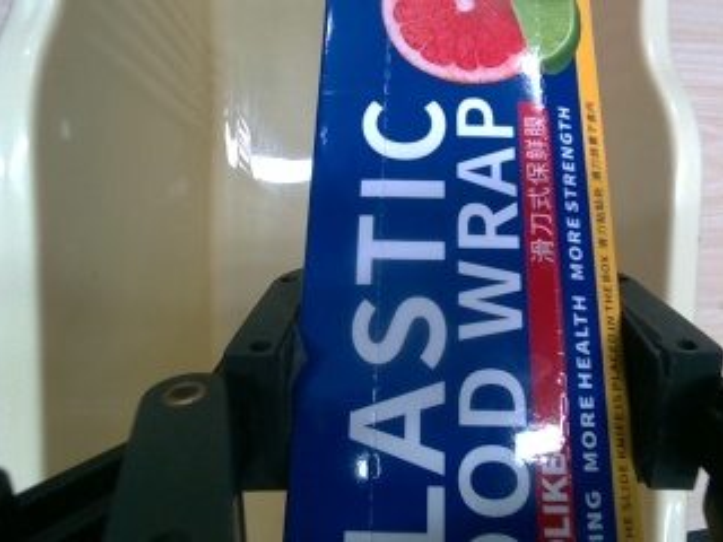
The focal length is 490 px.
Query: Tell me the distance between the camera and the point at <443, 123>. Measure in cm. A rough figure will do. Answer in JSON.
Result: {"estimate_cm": 10}
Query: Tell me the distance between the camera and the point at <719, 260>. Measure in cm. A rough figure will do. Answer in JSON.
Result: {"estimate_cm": 30}
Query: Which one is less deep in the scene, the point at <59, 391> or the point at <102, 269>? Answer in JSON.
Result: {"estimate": "point at <59, 391>"}
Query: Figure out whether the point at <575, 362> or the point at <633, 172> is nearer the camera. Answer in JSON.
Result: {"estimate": "point at <575, 362>"}
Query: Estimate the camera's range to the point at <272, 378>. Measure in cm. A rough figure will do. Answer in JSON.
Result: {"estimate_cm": 8}
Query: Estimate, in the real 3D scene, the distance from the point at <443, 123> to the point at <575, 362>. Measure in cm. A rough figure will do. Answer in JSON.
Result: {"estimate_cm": 5}
